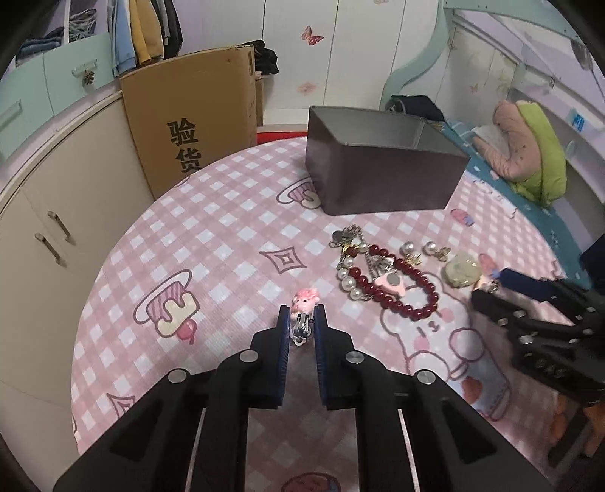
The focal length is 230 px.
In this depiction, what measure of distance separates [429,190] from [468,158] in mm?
54

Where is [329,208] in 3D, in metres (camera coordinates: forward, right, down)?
(0.195, 0.022, -0.038)

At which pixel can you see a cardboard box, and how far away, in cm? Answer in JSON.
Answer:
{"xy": [193, 117], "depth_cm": 62.1}

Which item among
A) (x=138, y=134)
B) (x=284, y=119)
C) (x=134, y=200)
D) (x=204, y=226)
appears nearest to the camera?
(x=204, y=226)

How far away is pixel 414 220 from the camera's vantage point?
0.206m

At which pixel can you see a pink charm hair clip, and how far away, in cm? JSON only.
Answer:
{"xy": [304, 303], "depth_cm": 14.2}

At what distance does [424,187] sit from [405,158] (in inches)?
1.79

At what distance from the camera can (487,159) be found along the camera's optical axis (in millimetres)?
1037

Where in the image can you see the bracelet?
(393,288)

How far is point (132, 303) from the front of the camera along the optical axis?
0.135 metres

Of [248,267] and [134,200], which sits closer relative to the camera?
[248,267]

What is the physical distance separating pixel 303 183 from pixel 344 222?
6.4cm

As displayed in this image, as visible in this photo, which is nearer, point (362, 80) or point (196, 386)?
point (196, 386)

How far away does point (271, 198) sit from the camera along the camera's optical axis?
0.686ft

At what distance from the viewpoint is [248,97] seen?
0.665m

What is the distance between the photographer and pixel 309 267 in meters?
0.166

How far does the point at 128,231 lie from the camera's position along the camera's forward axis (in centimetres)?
17.5

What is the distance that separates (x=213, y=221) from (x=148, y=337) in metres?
0.108

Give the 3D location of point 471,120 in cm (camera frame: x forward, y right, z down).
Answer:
(129.3, 135.7, -107.3)

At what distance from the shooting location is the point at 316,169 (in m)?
0.208
